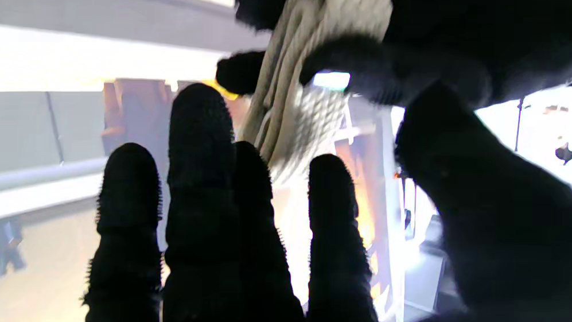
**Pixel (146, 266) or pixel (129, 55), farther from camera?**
Pixel (129, 55).

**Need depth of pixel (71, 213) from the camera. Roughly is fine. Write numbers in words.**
Fourteen inches.

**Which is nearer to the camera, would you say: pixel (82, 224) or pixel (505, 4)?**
Pixel (505, 4).

